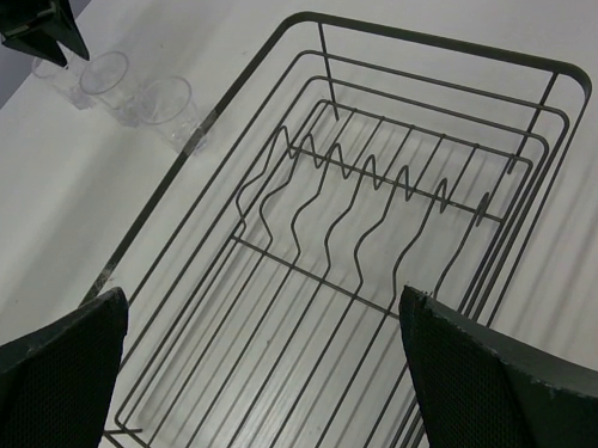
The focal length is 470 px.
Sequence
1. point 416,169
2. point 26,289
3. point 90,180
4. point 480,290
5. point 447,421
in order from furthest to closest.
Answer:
point 90,180, point 26,289, point 416,169, point 480,290, point 447,421

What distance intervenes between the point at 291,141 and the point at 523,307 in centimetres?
26.5

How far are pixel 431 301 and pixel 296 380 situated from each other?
0.922 feet

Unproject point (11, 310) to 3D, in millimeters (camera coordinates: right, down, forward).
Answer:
(-315, 94, 487)

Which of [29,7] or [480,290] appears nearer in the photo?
[480,290]

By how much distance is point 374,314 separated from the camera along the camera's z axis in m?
0.395

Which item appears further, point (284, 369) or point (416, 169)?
point (416, 169)

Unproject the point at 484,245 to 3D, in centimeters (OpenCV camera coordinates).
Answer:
(15.5, 1.8, 40.1)

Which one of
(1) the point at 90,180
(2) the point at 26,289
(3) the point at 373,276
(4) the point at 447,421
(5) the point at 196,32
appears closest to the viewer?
(4) the point at 447,421

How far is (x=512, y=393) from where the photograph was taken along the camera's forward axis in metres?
0.082

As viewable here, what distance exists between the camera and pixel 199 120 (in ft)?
1.743

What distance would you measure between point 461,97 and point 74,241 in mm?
437

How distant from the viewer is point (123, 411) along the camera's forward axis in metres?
0.408

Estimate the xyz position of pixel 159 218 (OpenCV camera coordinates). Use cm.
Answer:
(-15.0, -0.6, 49.4)

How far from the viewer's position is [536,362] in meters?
0.089

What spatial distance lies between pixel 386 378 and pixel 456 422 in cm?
27.8

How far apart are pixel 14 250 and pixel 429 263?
460 mm

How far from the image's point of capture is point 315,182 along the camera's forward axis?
0.466m

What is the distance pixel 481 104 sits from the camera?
464mm

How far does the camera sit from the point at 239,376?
1.302ft

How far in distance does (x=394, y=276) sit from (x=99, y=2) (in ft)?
2.049

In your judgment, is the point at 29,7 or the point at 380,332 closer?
the point at 380,332

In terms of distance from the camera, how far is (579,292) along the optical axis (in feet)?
1.212
